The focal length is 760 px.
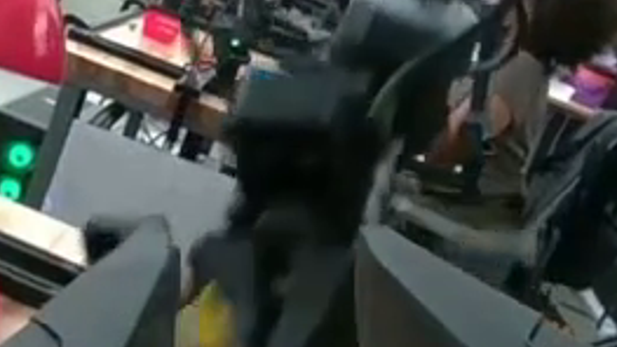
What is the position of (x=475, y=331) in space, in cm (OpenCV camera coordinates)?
(1.5, 1.5, 7.5)

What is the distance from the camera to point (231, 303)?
0.937ft

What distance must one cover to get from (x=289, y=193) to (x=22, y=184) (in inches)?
77.26

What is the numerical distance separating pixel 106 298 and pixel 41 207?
175.6 centimetres

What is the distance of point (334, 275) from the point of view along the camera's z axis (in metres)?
0.29

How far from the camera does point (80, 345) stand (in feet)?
0.22

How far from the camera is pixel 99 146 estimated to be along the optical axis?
166.7cm

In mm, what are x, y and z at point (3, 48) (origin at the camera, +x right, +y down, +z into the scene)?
(-133, -54, 313)

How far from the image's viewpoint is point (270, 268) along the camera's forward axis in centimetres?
29.9

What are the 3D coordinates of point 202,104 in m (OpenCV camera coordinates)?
(-0.244, -0.158, 1.706)

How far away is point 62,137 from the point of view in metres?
1.71

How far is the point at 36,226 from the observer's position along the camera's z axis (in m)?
0.79

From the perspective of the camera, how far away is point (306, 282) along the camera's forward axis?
0.29 metres

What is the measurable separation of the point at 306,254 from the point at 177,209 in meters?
1.37

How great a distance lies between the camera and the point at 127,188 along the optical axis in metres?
1.66
